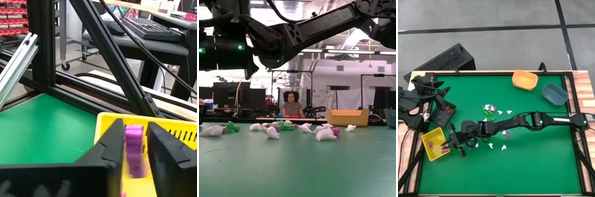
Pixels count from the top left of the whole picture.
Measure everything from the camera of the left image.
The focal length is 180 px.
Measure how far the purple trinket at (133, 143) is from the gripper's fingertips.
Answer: 0.9 centimetres
